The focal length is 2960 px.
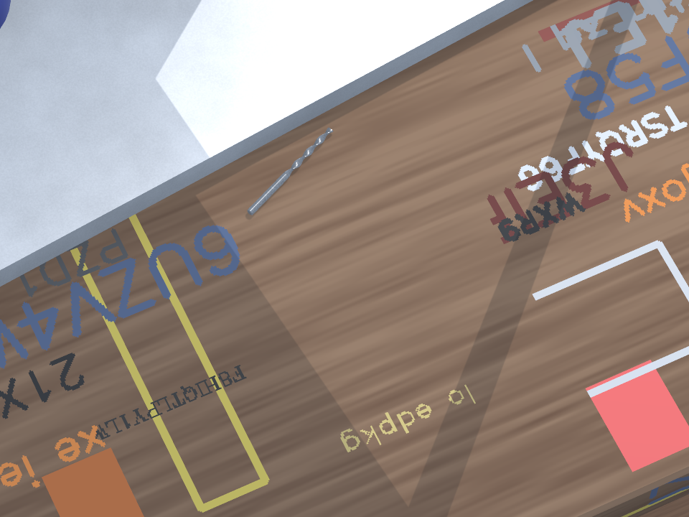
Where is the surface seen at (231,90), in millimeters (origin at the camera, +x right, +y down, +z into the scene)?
(-48, -72, 1259)

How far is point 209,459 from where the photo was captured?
119.7cm

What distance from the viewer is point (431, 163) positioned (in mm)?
1260

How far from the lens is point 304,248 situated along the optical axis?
1.24 m

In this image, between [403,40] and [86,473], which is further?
[403,40]

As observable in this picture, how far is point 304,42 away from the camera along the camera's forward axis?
1270 mm

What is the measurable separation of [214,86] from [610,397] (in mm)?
215

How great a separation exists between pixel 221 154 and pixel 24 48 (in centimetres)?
9.8

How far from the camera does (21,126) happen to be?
124.9 centimetres

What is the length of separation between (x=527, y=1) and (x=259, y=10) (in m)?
0.12

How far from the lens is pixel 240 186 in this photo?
4.113 ft

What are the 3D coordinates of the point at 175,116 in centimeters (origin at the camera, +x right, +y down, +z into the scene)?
(-7.2, -6.0, 125.2)

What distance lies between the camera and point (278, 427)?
1204mm

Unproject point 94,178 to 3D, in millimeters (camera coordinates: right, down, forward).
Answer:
(-105, -34, 1238)

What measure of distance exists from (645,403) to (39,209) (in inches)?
10.36

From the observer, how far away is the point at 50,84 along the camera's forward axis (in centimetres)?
125.8

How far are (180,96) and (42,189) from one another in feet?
0.24

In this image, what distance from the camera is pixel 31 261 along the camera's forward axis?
1227 millimetres

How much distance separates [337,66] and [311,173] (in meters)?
0.05
